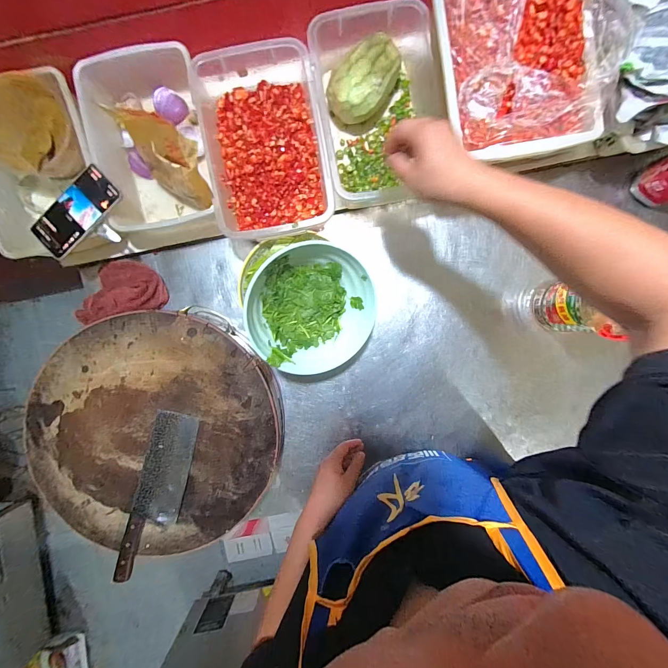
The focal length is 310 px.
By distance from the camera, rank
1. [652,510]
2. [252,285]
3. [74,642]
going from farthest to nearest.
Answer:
1. [74,642]
2. [252,285]
3. [652,510]

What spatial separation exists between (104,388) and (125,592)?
156.3cm

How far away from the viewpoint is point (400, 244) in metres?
0.667

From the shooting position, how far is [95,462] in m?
0.593

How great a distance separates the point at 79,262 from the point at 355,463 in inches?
26.71

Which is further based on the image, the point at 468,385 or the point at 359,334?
the point at 468,385

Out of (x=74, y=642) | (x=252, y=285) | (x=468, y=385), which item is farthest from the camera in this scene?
(x=74, y=642)

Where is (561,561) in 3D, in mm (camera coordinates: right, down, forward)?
(163, 163, 218)

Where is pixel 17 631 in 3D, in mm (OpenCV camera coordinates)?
(-1250, 1180, 1229)

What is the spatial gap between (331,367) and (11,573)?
1.676 metres

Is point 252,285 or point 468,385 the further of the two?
point 468,385

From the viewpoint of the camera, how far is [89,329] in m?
0.586

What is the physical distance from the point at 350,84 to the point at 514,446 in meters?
0.789

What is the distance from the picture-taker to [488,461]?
679mm

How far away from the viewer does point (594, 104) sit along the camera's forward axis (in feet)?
1.450

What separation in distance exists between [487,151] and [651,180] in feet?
1.294

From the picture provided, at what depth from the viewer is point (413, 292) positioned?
0.675m

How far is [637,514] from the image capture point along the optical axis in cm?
20.8

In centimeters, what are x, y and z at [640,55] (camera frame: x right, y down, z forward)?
(47.3, -42.9, 47.5)

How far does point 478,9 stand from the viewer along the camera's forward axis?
454 millimetres

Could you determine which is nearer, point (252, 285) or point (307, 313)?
point (252, 285)

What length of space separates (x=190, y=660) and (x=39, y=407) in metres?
1.257

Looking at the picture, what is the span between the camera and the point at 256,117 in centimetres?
58.1
